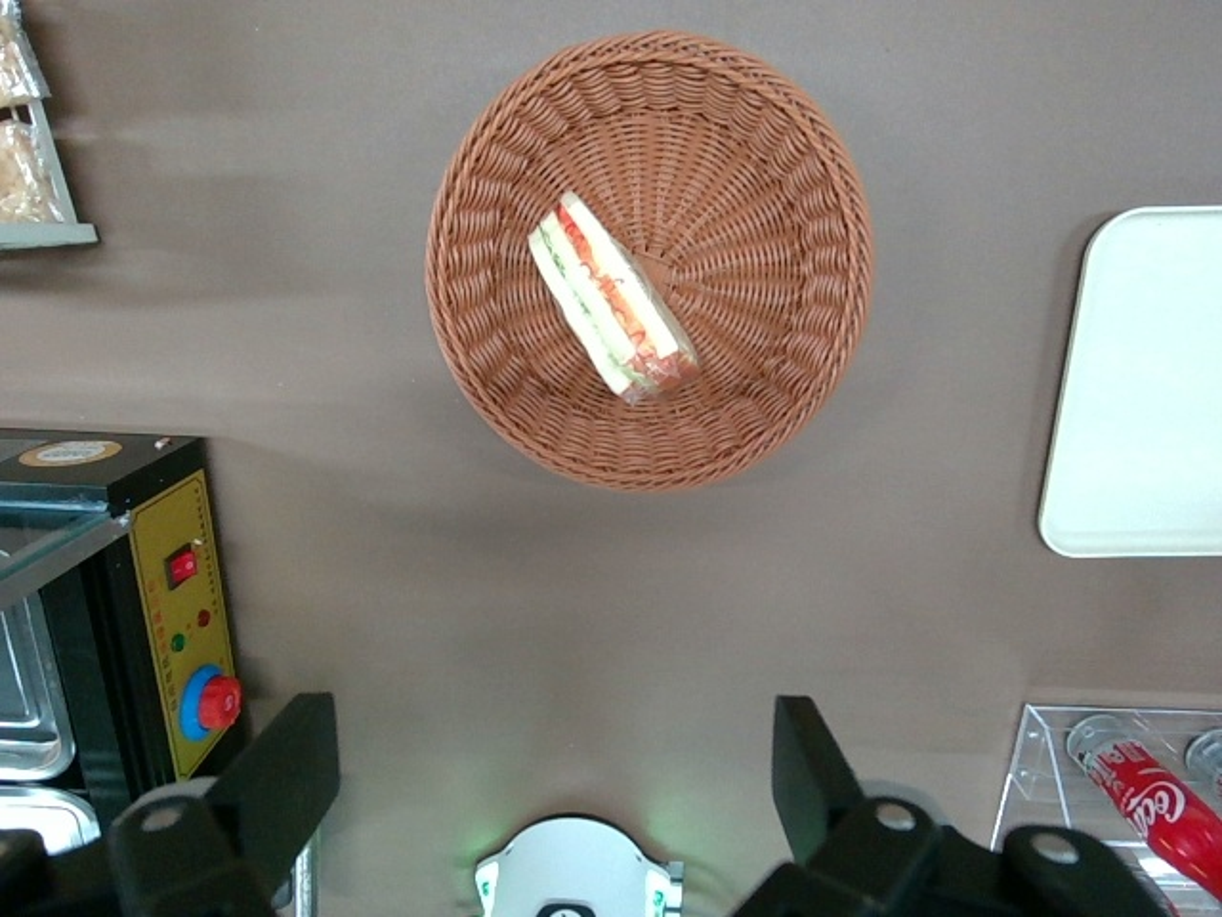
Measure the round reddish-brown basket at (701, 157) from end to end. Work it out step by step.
True size ≈ 28.7 cm
Edge pixels: (623, 37), (673, 487)
Size in pixels = sqrt((673 - 623)^2 + (487 - 37)^2) = 453 px
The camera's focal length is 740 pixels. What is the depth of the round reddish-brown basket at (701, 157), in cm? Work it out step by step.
Depth = focal length * true size / size in pixels = 740 * 28.7 / 453 = 46.9 cm
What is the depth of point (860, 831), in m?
0.101
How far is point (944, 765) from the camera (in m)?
0.670
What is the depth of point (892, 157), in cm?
50.8
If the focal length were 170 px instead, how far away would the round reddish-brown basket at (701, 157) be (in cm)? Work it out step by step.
Depth = focal length * true size / size in pixels = 170 * 28.7 / 453 = 10.8 cm
